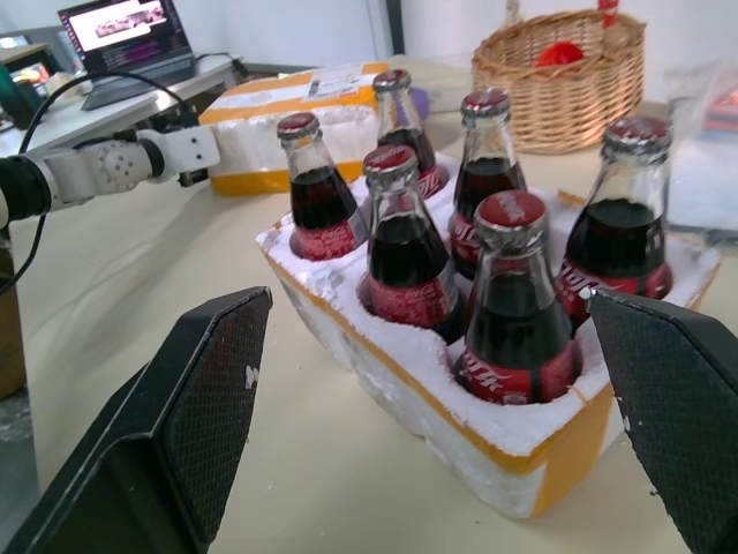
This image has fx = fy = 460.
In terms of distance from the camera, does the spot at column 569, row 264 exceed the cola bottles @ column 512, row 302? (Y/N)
Y
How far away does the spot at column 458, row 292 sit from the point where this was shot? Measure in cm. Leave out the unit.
26.6
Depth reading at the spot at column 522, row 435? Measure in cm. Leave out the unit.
17.9
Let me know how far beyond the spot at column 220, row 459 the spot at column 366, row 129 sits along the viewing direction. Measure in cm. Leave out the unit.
45.5
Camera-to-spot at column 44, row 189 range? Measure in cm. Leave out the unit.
43.2
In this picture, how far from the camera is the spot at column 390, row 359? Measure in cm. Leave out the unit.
23.0
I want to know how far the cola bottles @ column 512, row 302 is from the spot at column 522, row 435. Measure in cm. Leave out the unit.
5.3
